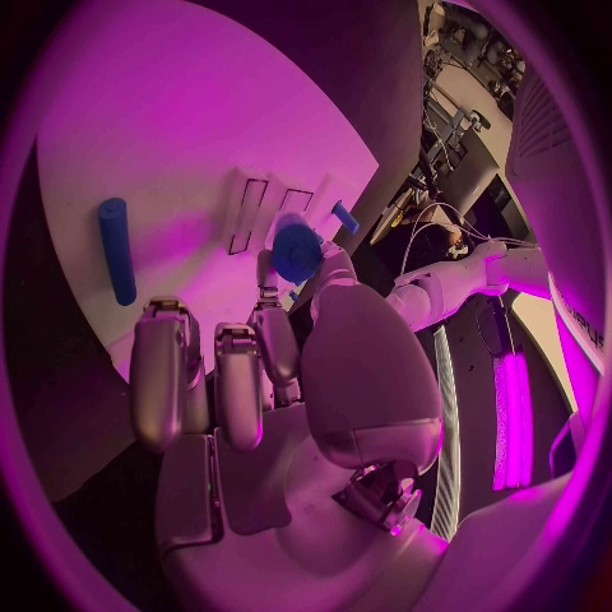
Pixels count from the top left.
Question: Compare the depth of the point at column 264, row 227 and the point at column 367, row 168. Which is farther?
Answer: The point at column 367, row 168.

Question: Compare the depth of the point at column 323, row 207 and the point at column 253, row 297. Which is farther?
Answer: The point at column 253, row 297.

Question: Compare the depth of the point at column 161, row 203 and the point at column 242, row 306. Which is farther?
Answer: The point at column 242, row 306.

